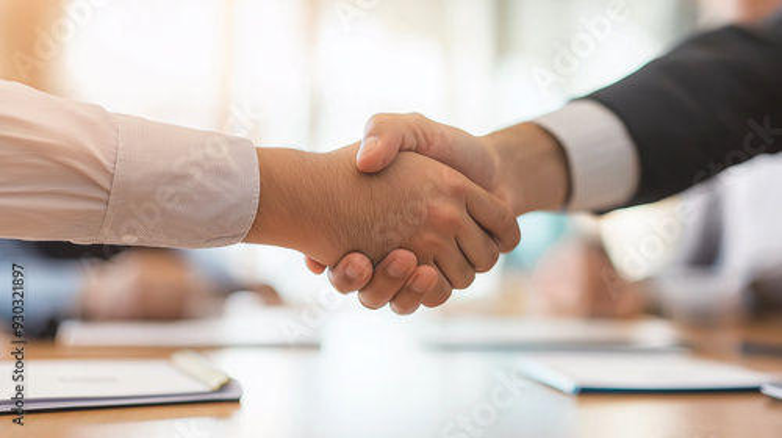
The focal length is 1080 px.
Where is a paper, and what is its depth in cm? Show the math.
Pixel: (194, 333)
Edge pixels: (57, 337), (313, 330)
Size in pixels = √((313 - 57)² + (337 - 330)²) = 256 px
True size ≈ 24.6 cm
Depth = focal length · true size / size in pixels = 1080 · 24.6 / 256 = 103.8 cm
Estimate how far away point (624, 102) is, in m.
1.015
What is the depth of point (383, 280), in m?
0.871
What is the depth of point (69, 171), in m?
0.739
